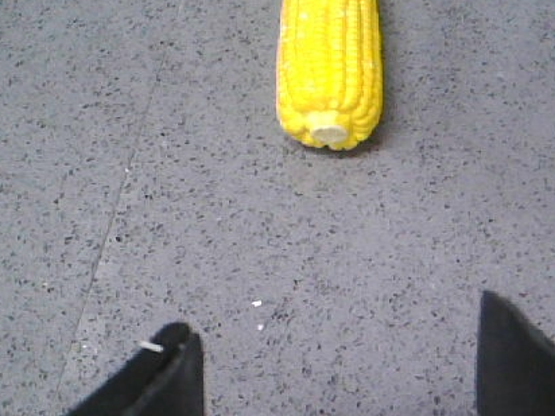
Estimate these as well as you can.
please estimate depth for the spot at (272, 342)
Give it in centimetres. No need to be exact.
Answer:
Close to 28 centimeters.
The spot at (408, 307) nearer to the lens than the spot at (85, 136)?
Answer:
yes
I'd like to know the distance between the spot at (183, 288) and the spot at (298, 255). Give it in centimetres. No need to be exact.
Answer:
Looks like 5 centimeters.
What's the range from the camera to the spot at (183, 288) in centimetres? No need to be exact.
Answer:
About 29 centimeters.
Please tell me the depth of the spot at (298, 255) as seen from the camera. Give it in centimetres. No need to be exact.
Answer:
30 centimeters.
